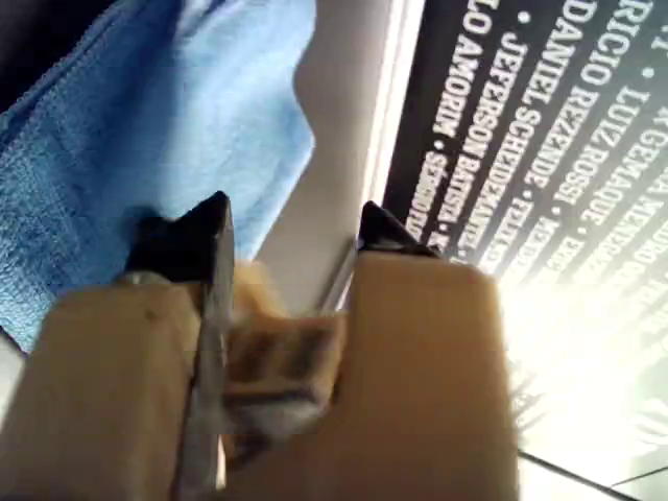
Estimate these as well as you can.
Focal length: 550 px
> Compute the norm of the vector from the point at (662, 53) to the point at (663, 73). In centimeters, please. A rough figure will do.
2 centimeters
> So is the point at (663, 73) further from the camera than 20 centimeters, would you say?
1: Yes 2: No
1
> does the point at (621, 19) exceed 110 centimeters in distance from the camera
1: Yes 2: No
2
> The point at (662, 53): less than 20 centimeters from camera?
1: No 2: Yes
1
